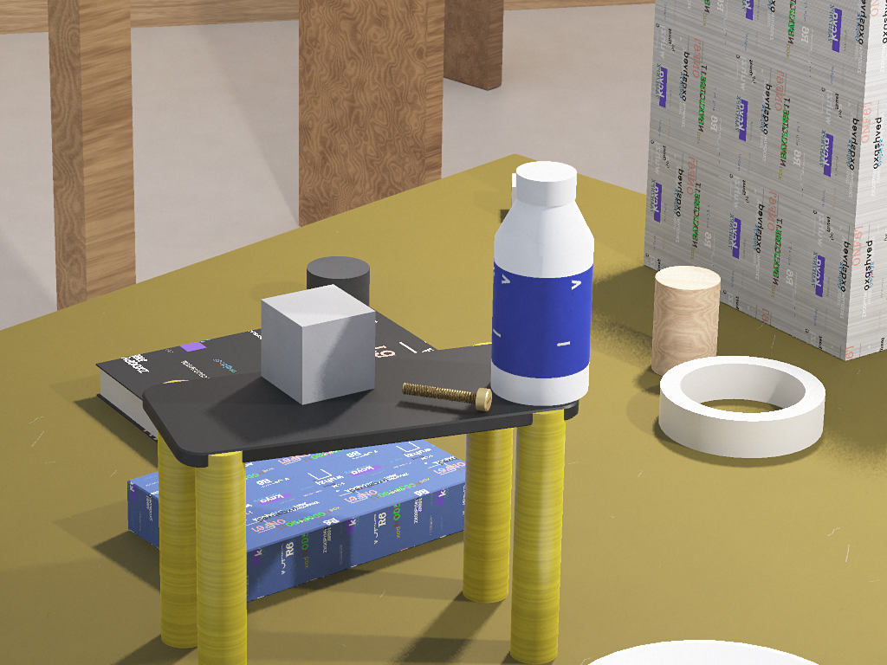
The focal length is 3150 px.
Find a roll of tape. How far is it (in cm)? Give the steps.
Position in the image: (736, 426)
Opposite edges: (659, 403), (823, 410)
Size in the image = √((823 − 659)² + (410 − 403)²) = 164 px
Physical size ≈ 9.8 cm
Depth = focal length × physical size ÷ size in the image = 3150 × 9.8 ÷ 164 = 188.2 cm
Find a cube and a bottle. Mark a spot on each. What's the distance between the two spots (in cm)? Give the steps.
Cube: pixel (318, 344), depth ≈ 156.6 cm
Bottle: pixel (542, 291), depth ≈ 155.4 cm
Offset in the image plane ≈ 11.4 cm
Depth offset = 156.6 − 155.4 = 1.2 cm
Distance = √(offset in the image plane² + depth offset²) = √(11.4² + 1.2²) = 11.5 cm
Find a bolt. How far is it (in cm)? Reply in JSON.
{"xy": [462, 397], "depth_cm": 157.0}
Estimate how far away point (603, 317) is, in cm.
206.8
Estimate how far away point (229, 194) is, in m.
4.603
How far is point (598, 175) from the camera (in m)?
4.709
